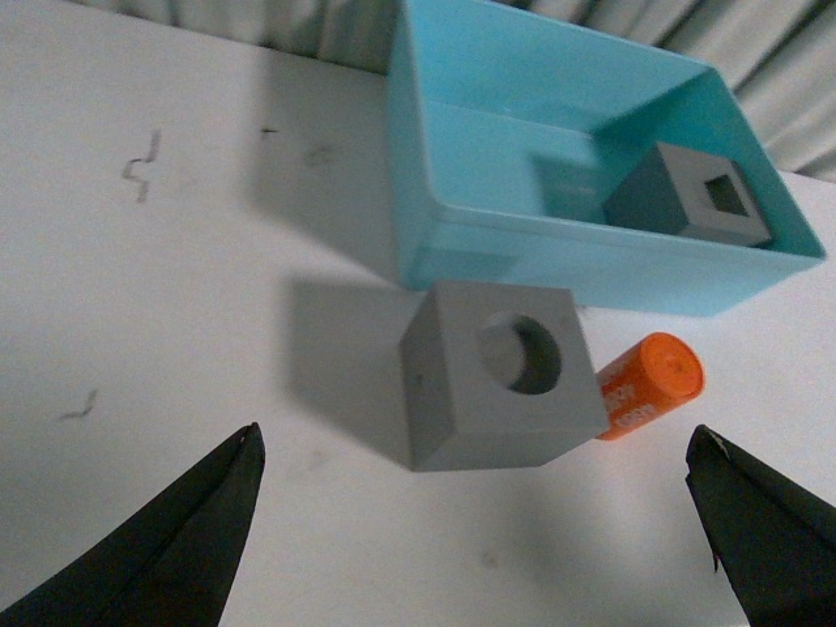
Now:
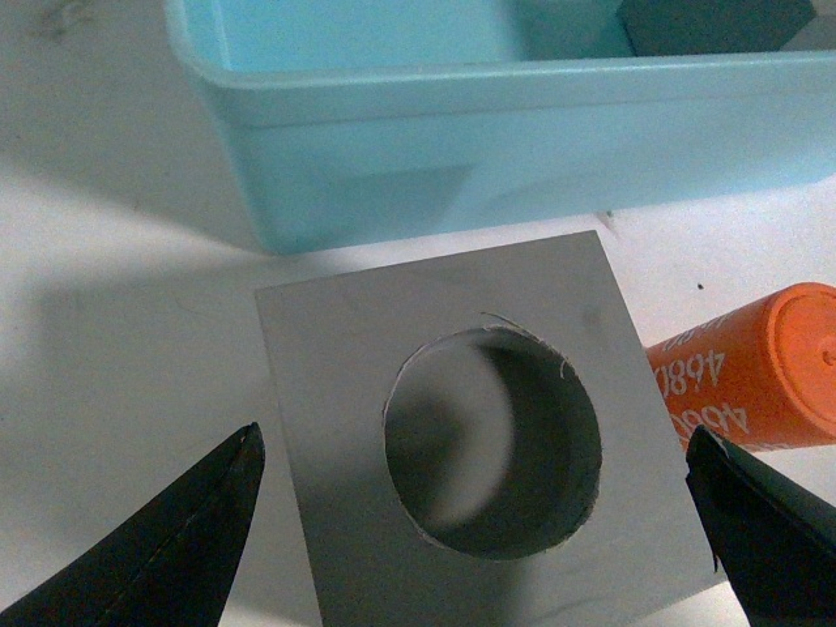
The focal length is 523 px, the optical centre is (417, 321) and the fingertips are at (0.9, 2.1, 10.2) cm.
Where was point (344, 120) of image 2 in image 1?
[473, 225]
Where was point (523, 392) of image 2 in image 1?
[529, 349]
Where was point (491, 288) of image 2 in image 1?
[524, 300]
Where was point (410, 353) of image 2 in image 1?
[490, 314]
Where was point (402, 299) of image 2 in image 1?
[489, 296]
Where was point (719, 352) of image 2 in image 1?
[623, 360]
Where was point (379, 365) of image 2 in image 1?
[478, 314]
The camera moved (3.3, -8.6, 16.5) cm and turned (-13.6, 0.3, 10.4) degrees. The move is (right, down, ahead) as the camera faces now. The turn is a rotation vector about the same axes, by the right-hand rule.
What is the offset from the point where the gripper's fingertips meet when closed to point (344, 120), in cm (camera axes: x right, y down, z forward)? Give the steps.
Same point in image 1: (473, 225)
Lens distortion: small
Without the rotation = (473, 225) rotated by (13.6, -0.3, -10.4) degrees = (443, 80)
Parallax in x = 443 - 344 = 99 px
Pixels from centre = 443 - 417 = 26 px
Depth = (focal length * move right - pixels from centre * move ahead) / parallax = (523 * 3.3 - 26 * 16.5) / 99 = (1725.9 - 429) / 99 = 1296.9 / 99 = 13.1 cm
Right of the camera = (x - centre x) * depth / focal length = (344 - 417) * 13.1 / 523 = -1.8 cm
Down from the camera = (y - centre y) * depth / focal length = (120 - 321) * 13.1 / 523 = -5.0 cm
Offset = (right, down, depth) - fingertips = (-1.8, -5.0, 13.1) - (0.9, 2.1, 10.2) = (-2.7, -7.1, 2.9) cm
Would the fingertips close on that exact spot? no
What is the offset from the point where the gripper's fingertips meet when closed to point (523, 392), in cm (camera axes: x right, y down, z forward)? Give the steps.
Same point in image 1: (529, 349)
Lens distortion: small
Without the rotation = (529, 349) rotated by (13.6, -0.3, -10.4) degrees = (520, 203)
Parallax in y = 203 - 392 = -189 px
Pixels from centre = 203 - 321 = -118 px
Depth = (focal length * move down - pixels from centre * move ahead) / parallax = (523 * (-8.6) - (-118) * 16.5) / (-189) = (-4497.8 - (-1947)) / (-189) = -2550.8 / (-189) = 13.5 cm
Right of the camera = (x - centre x) * depth / focal length = (523 - 417) * 13.5 / 523 = 2.7 cm
Down from the camera = (y - centre y) * depth / focal length = (392 - 321) * 13.5 / 523 = 1.8 cm
Offset = (right, down, depth) - fingertips = (2.7, 1.8, 13.5) - (0.9, 2.1, 10.2) = (1.8, -0.3, 3.3) cm
Would the fingertips close on that exact spot? no
